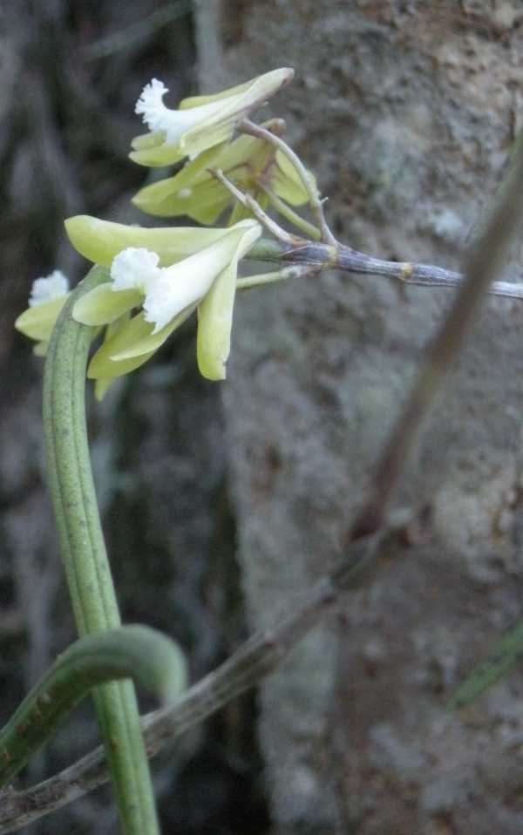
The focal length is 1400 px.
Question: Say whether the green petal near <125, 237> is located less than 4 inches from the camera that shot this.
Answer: no

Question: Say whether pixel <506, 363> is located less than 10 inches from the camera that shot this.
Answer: yes

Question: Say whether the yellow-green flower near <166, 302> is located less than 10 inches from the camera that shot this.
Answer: yes

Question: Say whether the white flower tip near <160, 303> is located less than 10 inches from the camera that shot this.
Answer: yes

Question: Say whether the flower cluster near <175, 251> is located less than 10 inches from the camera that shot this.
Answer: yes

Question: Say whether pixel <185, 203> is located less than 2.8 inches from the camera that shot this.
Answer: no

